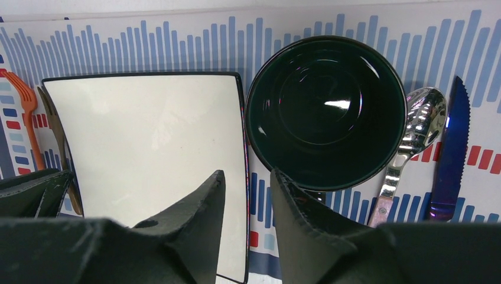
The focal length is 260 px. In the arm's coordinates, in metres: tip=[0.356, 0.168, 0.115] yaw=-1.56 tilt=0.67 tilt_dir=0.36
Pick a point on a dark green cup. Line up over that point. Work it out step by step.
Dark green cup: at (326, 109)
Going straight down, the gripper lands at: (276, 137)
Error right in the picture ≈ 0.042 m
Error up in the picture ≈ 0.029 m
Picture right, in the arm's axes = (cos(yaw), sin(yaw)) = (cos(-1.56), sin(-1.56)) = (0.011, -1.000)
Picture up, in the arm's axes = (-sin(yaw), cos(yaw)) = (1.000, 0.011)
Move = error right × picture right + error up × picture up = 0.042 × (0.011, -1.000) + 0.029 × (1.000, 0.011) = (0.029, -0.042) m
Target = tip + move = (0.356, 0.168) + (0.029, -0.042) = (0.385, 0.126) m
Length of the move = √(0.029² + (-0.042)²) = 0.051 m
Lined up before moving (within 0.02 m)? 0.051 ≥ 0.02, so no
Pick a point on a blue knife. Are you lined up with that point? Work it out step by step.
Blue knife: at (449, 148)
Going straight down, the gripper lands at: (276, 137)
Error right in the picture ≈ 0.140 m
Error up in the picture ≈ -0.001 m
Picture right, in the arm's axes = (cos(yaw), sin(yaw)) = (cos(-1.56), sin(-1.56)) = (0.011, -1.000)
Picture up, in the arm's axes = (-sin(yaw), cos(yaw)) = (1.000, 0.011)
Move = error right × picture right + error up × picture up = 0.140 × (0.011, -1.000) + (-0.001) × (1.000, 0.011) = (0.001, -0.140) m
Target = tip + move = (0.356, 0.168) + (0.001, -0.140) = (0.357, 0.028) m
Length of the move = √(0.001² + (-0.140)²) = 0.140 m
Lined up (within 0.02 m)? 0.140 ≥ 0.02, so no
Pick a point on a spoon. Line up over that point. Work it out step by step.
Spoon: at (422, 115)
Going straight down, the gripper lands at: (276, 137)
Error right in the picture ≈ 0.108 m
Error up in the picture ≈ 0.028 m
Picture right, in the arm's axes = (cos(yaw), sin(yaw)) = (cos(-1.56), sin(-1.56)) = (0.011, -1.000)
Picture up, in the arm's axes = (-sin(yaw), cos(yaw)) = (1.000, 0.011)
Move = error right × picture right + error up × picture up = 0.108 × (0.011, -1.000) + 0.028 × (1.000, 0.011) = (0.029, -0.108) m
Target = tip + move = (0.356, 0.168) + (0.029, -0.108) = (0.385, 0.060) m
Length of the move = √(0.029² + (-0.108)²) = 0.112 m
Lined up before moving (within 0.02 m)? 0.112 ≥ 0.02, so no
